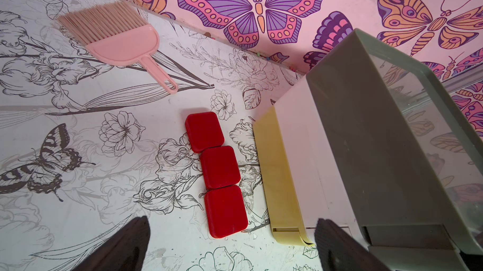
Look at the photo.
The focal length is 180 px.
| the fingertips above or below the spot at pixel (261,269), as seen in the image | above |
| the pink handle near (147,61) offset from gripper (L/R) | 6 in to the left |
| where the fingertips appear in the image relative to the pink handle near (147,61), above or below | below |
